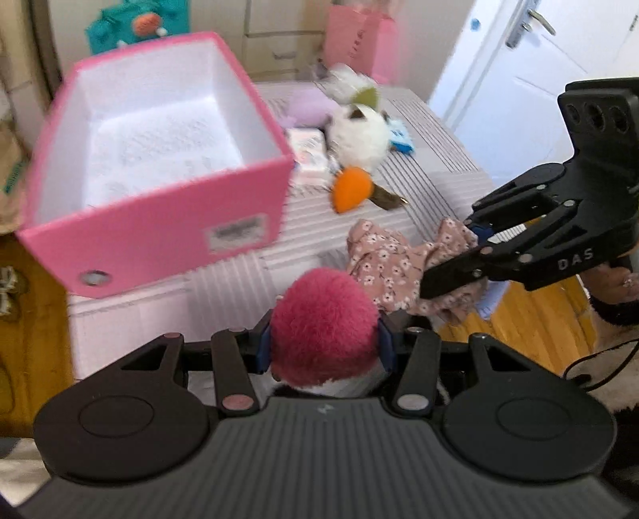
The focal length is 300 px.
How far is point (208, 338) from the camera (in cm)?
22.5
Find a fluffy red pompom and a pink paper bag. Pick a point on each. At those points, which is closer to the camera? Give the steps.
Fluffy red pompom: pixel (324, 319), depth ≈ 12.9 cm
Pink paper bag: pixel (360, 38), depth ≈ 77.0 cm
Comparison: 12.9 < 77.0
Closer: fluffy red pompom
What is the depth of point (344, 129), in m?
0.32
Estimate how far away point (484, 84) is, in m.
0.69
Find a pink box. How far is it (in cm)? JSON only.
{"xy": [163, 166], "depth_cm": 30.4}
